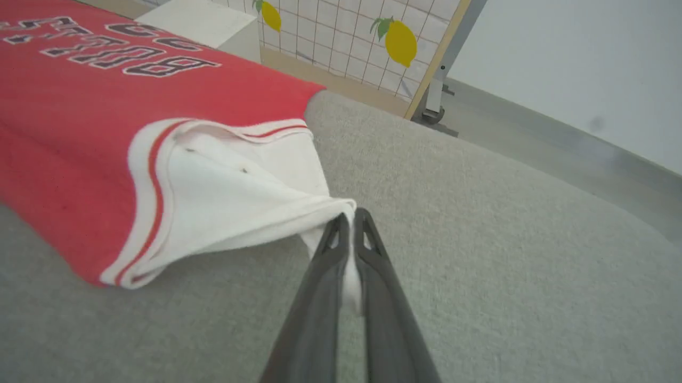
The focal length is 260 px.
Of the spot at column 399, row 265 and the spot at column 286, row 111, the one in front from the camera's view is the spot at column 399, row 265.
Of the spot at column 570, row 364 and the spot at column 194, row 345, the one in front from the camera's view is the spot at column 194, row 345.
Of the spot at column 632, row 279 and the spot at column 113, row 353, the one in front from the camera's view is the spot at column 113, row 353.
